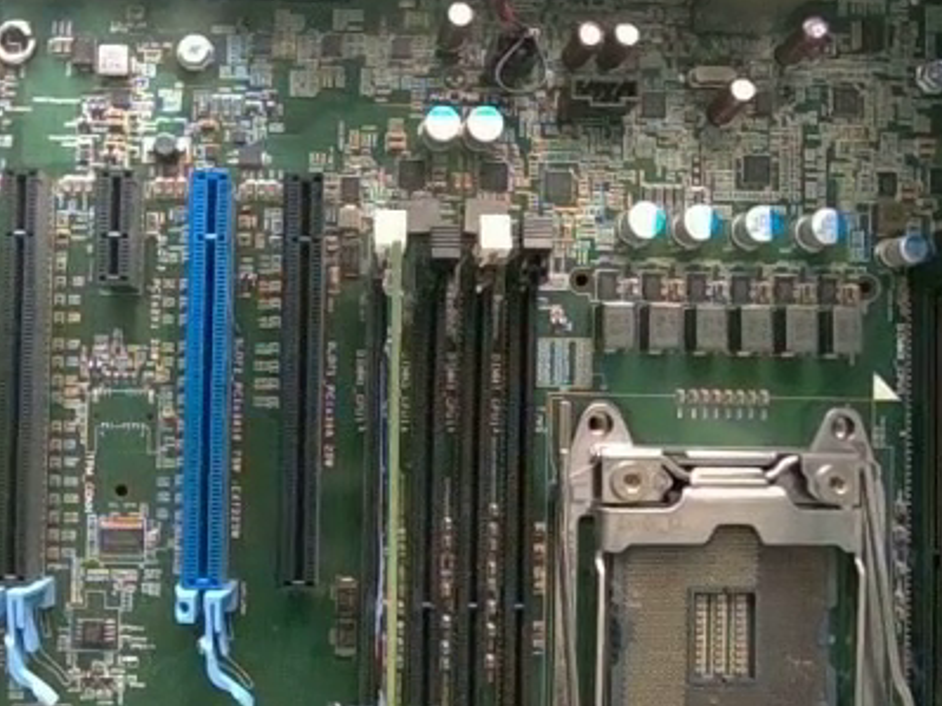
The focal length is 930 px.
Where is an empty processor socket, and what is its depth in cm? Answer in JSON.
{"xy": [730, 629], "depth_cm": 20.9}
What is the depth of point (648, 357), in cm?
21.3
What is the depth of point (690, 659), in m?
0.209
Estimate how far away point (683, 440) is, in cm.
21.2
